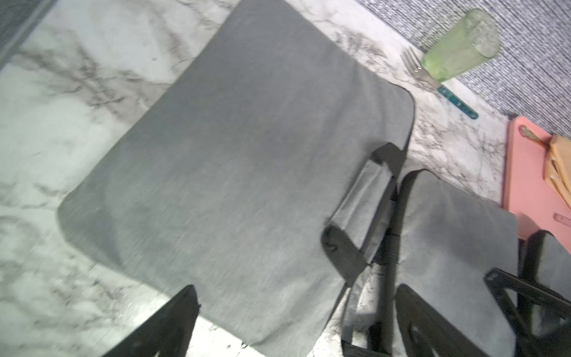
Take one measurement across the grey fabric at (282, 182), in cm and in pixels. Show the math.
Actual span: about 27.9 cm
Edges: (150, 109), (366, 229)
Apparent span = sqrt((366 - 150)^2 + (229 - 109)^2) = 247 px
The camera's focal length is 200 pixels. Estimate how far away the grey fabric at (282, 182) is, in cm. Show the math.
Distance = focal length * actual span / apparent span = 200 * 27.9 / 247 = 22.6 cm
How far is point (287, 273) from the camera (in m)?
0.226
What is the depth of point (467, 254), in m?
0.325
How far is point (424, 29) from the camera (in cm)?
40.7
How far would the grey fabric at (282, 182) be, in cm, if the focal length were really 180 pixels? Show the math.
Distance = focal length * actual span / apparent span = 180 * 27.9 / 247 = 20.3 cm
